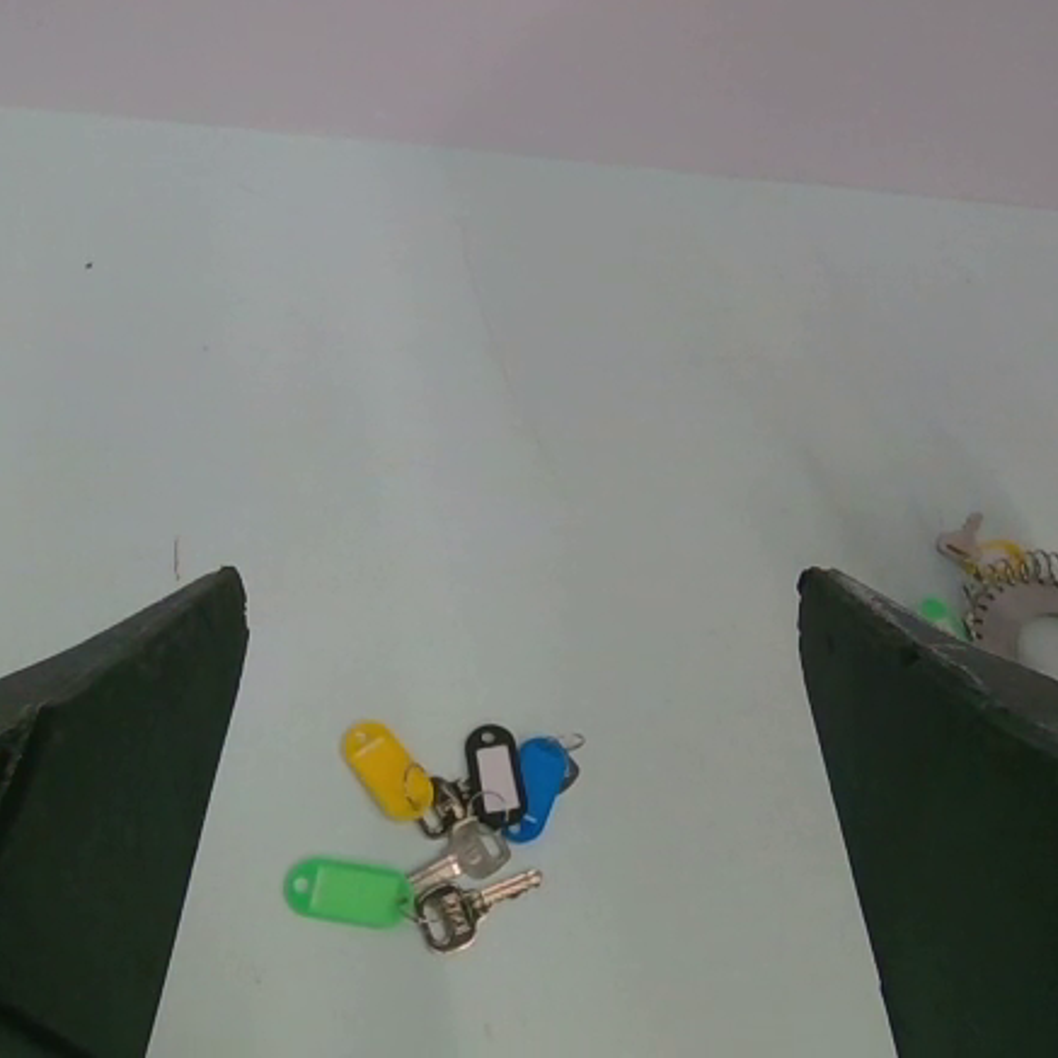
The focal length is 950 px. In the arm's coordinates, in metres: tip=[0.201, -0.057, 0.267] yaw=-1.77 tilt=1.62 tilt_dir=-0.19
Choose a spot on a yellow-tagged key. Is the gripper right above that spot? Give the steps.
Yellow-tagged key: pixel (378, 756)
Spot straight below the gripper: (370, 1012)
Offset right in the image ≈ -0.007 m
Offset up in the image ≈ 0.094 m
Image right, in the arm's axes = (cos(yaw), sin(yaw)) = (cos(-1.77), sin(-1.77)) = (-0.198, -0.980)
Image up, in the arm's axes = (-sin(yaw), cos(yaw)) = (0.980, -0.198)
Move = offset right × image right + offset up × image up = -0.007 × (-0.198, -0.980) + 0.094 × (0.980, -0.198) = (0.094, -0.012) m
Target = tip + move = (0.201, -0.057) + (0.094, -0.012) = (0.295, -0.069) m
Distance to move = √(0.094² + (-0.012)²) = 0.095 m
Lined up (within 0.02 m)? 0.095 ≥ 0.02, so no
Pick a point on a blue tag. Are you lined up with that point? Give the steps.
Blue tag: pixel (545, 761)
Spot straight below the gripper: (370, 1012)
Offset right in the image ≈ 0.066 m
Offset up in the image ≈ 0.100 m
Image right, in the arm's axes = (cos(yaw), sin(yaw)) = (cos(-1.77), sin(-1.77)) = (-0.198, -0.980)
Image up, in the arm's axes = (-sin(yaw), cos(yaw)) = (0.980, -0.198)
Move = offset right × image right + offset up × image up = 0.066 × (-0.198, -0.980) + 0.100 × (0.980, -0.198) = (0.085, -0.084) m
Target = tip + move = (0.201, -0.057) + (0.085, -0.084) = (0.286, -0.141) m
Distance to move = √(0.085² + (-0.084)²) = 0.120 m
Lined up (within 0.02 m)? 0.120 ≥ 0.02, so no
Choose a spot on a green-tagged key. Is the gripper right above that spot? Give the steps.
Green-tagged key: pixel (323, 887)
Spot straight below the gripper: (370, 1012)
Offset right in the image ≈ -0.022 m
Offset up in the image ≈ 0.039 m
Image right, in the arm's axes = (cos(yaw), sin(yaw)) = (cos(-1.77), sin(-1.77)) = (-0.198, -0.980)
Image up, in the arm's axes = (-sin(yaw), cos(yaw)) = (0.980, -0.198)
Move = offset right × image right + offset up × image up = -0.022 × (-0.198, -0.980) + 0.039 × (0.980, -0.198) = (0.043, 0.014) m
Target = tip + move = (0.201, -0.057) + (0.043, 0.014) = (0.244, -0.043) m
Distance to move = √(0.043² + 0.014²) = 0.045 m
Lined up (within 0.02 m)? 0.045 ≥ 0.02, so no
